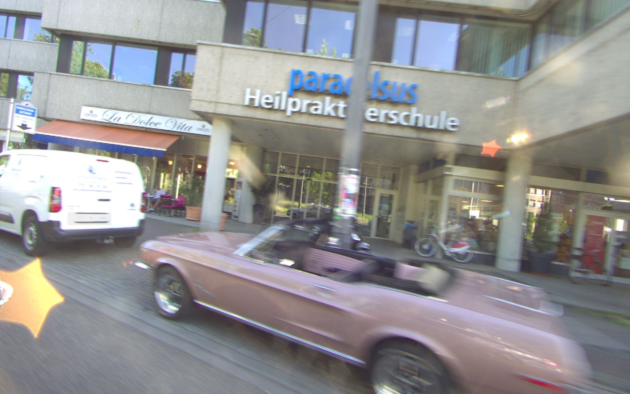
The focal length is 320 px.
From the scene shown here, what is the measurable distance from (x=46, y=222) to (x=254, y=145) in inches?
394

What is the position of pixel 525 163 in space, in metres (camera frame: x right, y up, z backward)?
(6.36, 1.24, -9.87)

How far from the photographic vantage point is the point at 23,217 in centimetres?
570

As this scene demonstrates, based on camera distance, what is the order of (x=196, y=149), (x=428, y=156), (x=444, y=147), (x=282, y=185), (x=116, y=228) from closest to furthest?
(x=116, y=228)
(x=444, y=147)
(x=428, y=156)
(x=196, y=149)
(x=282, y=185)

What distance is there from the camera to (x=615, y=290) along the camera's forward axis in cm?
892

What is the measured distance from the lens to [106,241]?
5.97 meters

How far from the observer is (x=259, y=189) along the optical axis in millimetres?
14604

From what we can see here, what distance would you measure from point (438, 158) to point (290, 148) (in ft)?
20.3

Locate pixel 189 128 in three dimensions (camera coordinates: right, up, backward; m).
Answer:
(-5.62, 3.30, -14.36)

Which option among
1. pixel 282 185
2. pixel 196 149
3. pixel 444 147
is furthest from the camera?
pixel 282 185

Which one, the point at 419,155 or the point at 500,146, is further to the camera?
the point at 419,155

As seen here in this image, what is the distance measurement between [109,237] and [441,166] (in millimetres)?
9623

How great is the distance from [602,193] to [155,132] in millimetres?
17303

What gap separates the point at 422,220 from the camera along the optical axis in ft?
50.5

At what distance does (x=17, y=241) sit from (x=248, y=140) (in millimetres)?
8388

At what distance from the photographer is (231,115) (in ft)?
31.8

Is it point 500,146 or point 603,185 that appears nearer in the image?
point 500,146

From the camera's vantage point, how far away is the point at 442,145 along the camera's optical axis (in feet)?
33.0

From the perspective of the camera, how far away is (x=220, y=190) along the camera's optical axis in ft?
33.6

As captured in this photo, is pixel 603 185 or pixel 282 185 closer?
pixel 603 185

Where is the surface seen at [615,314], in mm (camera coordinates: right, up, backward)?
(5557, -1938, -6015)

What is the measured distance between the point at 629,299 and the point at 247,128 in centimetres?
1150

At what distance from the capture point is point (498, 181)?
10.7 meters
